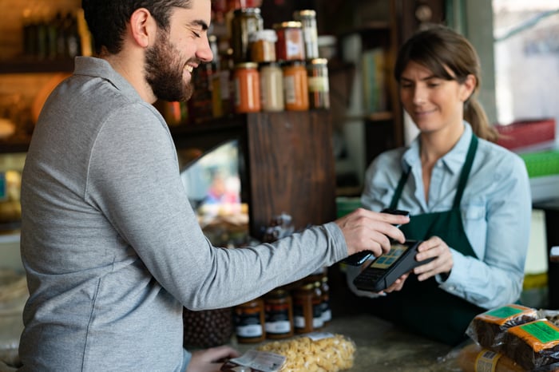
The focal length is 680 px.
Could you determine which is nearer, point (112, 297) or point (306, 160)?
point (112, 297)

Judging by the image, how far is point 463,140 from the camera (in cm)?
205

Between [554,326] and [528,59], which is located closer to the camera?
[554,326]

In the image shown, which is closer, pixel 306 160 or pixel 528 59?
pixel 306 160

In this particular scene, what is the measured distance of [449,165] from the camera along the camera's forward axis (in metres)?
2.03

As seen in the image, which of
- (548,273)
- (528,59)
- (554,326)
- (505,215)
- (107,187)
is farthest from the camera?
(528,59)

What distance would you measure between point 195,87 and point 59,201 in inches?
56.7

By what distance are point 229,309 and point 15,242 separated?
127 cm

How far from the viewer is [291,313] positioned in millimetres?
2072

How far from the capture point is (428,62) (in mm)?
2037

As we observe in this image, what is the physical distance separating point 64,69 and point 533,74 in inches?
106

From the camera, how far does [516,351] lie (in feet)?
4.76

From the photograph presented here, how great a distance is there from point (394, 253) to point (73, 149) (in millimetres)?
802

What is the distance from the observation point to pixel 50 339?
1336mm

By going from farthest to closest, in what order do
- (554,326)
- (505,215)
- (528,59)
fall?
(528,59) → (505,215) → (554,326)

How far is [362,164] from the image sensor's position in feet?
15.9

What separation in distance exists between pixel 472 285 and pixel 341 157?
10.4 feet

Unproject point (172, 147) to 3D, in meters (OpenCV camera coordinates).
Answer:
(-0.21, -0.07, 1.31)

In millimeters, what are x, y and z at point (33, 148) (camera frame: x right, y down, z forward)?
(-482, -73, 1342)

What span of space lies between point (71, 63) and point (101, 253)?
3123 mm

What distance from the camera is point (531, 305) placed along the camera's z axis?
2.44 metres

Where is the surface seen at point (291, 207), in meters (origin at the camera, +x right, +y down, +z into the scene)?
(0.04, 0.07, 2.27)

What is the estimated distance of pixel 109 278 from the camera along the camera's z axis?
4.33 ft
